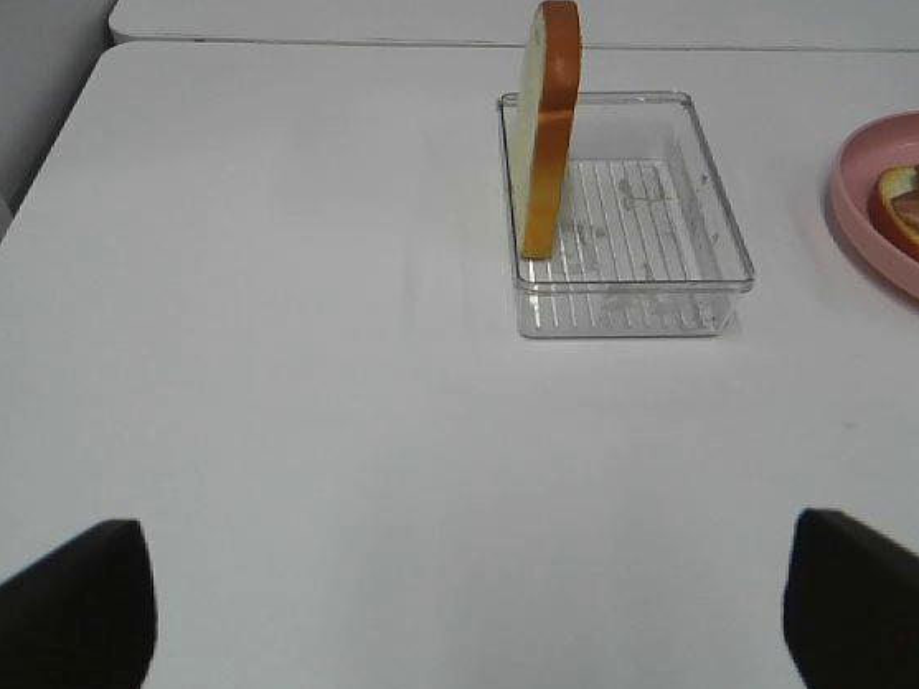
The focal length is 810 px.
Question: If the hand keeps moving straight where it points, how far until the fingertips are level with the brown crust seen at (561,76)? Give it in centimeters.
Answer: 36.3 centimeters.

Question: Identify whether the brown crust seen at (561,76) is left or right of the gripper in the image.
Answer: Right.

